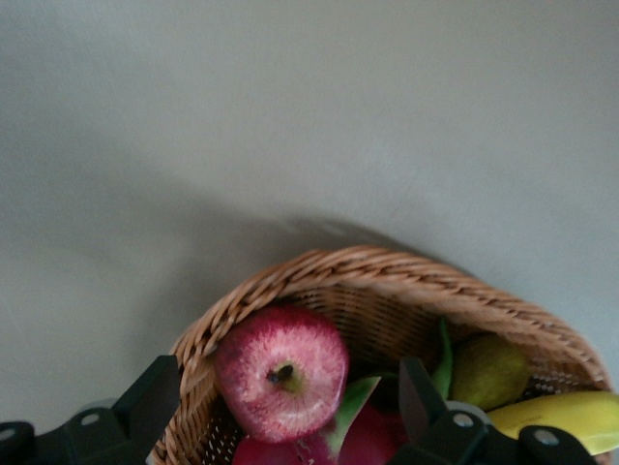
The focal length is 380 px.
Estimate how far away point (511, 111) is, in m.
0.274
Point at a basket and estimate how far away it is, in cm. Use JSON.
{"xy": [385, 297], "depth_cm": 28.3}
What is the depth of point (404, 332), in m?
0.296
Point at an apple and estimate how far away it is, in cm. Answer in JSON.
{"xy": [282, 358], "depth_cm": 18.9}
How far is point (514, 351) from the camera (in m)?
0.272
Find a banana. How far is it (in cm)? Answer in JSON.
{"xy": [587, 414], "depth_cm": 23.9}
